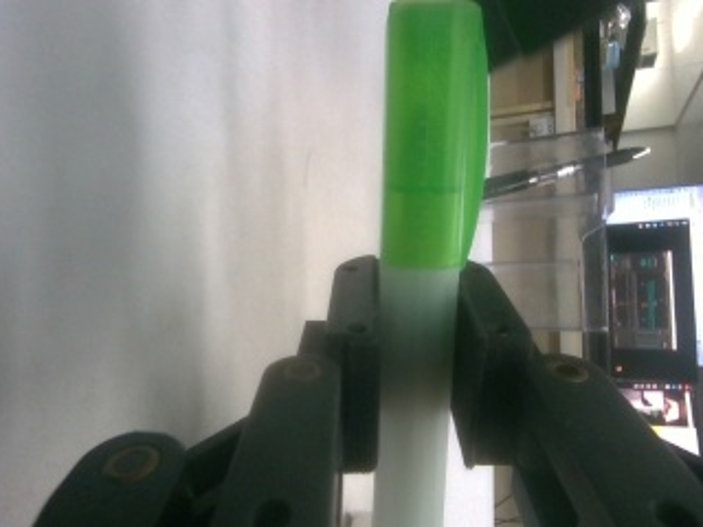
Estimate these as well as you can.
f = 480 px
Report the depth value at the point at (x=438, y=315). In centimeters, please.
8.0 cm
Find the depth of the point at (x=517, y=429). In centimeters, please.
7.4 cm
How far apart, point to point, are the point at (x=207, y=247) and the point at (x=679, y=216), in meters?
3.671 m
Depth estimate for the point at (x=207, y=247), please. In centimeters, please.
12.1 cm
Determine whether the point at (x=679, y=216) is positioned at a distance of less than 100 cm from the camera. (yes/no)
No
